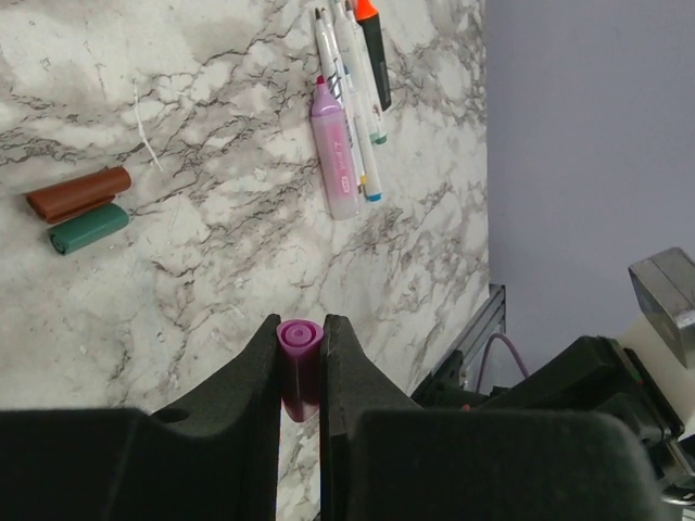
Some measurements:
Find which of the dark red cap at (80, 193) and the point at (214, 232) lies farther from the camera. If something is missing from the image, reply "null".
Answer:
point at (214, 232)
I need the actual distance from the point at (178, 281) to the point at (639, 174), not the on-screen one. Report lengths in inches.
Answer:
24.9
Give the pixel coordinates of a magenta pen cap. If something is missing from the image, reply "null".
Answer:
(299, 339)
Point to a green cap. If something is missing from the image, reply "null".
Answer:
(88, 228)
